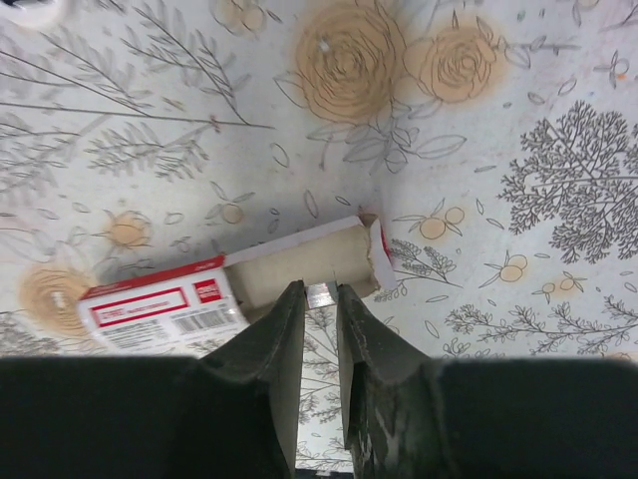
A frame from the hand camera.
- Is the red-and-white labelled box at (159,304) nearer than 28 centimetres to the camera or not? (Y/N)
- Y
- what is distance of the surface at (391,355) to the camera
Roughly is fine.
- Close to 8 centimetres.
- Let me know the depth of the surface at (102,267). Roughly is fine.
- The depth is 18 centimetres.
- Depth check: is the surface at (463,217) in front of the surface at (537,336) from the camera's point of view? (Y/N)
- Y
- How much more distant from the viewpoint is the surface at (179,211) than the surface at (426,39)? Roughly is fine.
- It's 3 centimetres deeper.
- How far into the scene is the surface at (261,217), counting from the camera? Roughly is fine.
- Maybe 17 centimetres.
